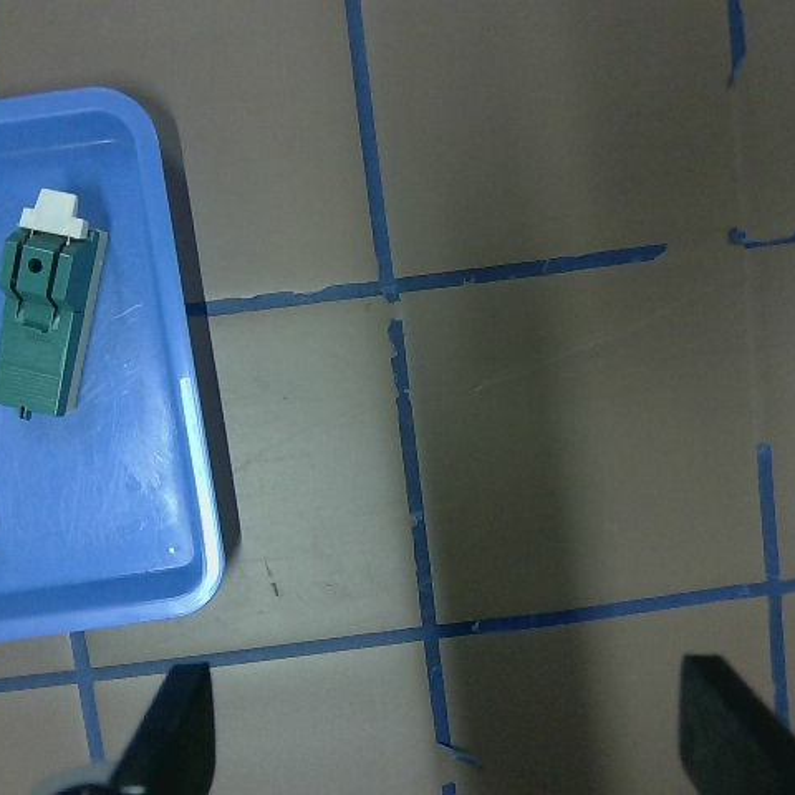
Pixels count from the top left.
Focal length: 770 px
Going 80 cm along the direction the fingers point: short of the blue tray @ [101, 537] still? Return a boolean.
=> false
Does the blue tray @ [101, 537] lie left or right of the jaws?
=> left
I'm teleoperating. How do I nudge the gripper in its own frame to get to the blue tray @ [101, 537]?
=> left 20.1 cm; down 7.3 cm; forward 35.1 cm
